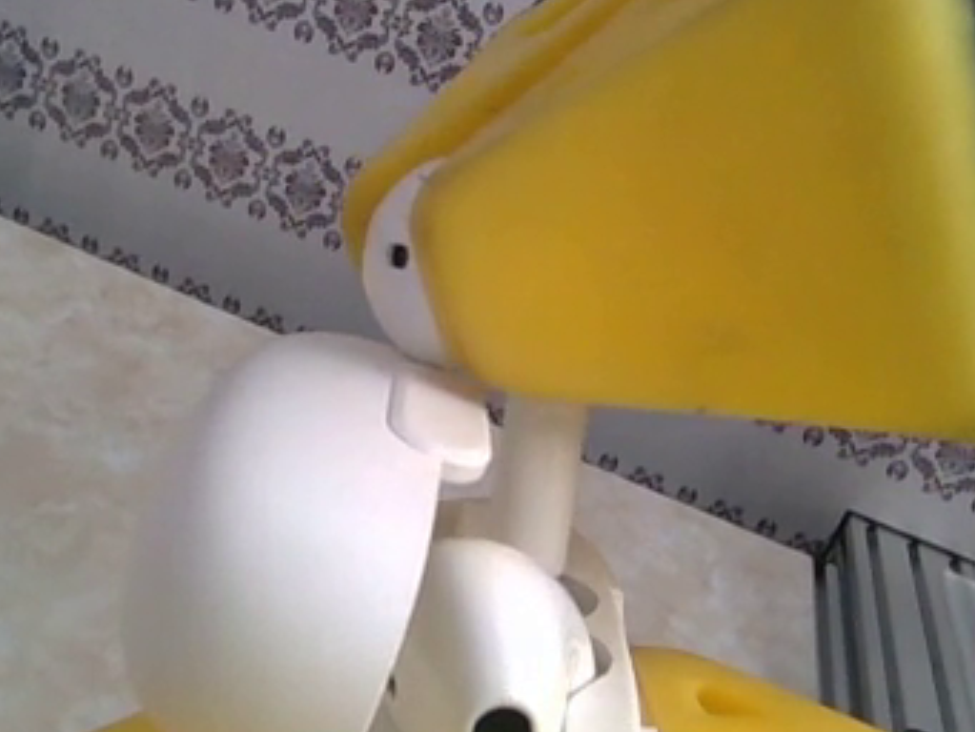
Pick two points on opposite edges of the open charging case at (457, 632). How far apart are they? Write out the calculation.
Physical span: about 3.1 cm
Edges: (161, 504), (635, 710)
Span in pixels = sqrt((635 - 161)^2 + (710 - 504)^2) = 517 px
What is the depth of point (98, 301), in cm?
70.8
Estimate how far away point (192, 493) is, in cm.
6.5
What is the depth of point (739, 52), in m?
0.07
